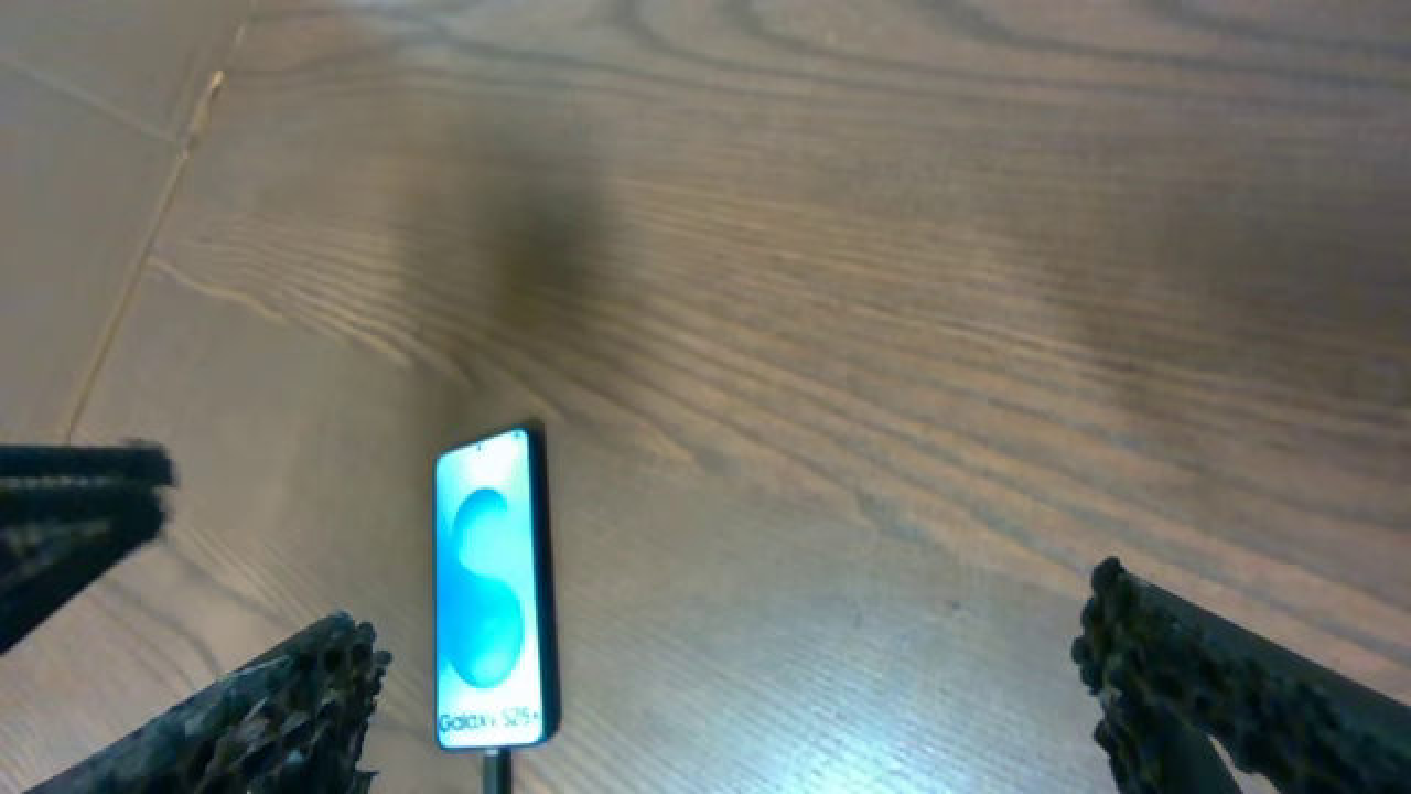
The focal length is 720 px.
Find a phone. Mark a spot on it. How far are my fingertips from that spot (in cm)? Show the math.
Where the fingertips would meet: at (697, 656), depth ≈ 9.5 cm
Phone: at (497, 660), depth ≈ 35.6 cm
Ahead = object depth − fingertip depth = 35.6 − 9.5 = 26.1 cm
Right of the fingertips ≈ -10.1 cm
Down from the fingertips ≈ 9.8 cm
Distance = √(ahead² + right² + down²) = √(26.1² + (-10.1)² + 9.8²) = 29.7 cm
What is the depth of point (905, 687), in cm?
27.0
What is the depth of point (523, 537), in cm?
36.5
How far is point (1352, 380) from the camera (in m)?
0.228
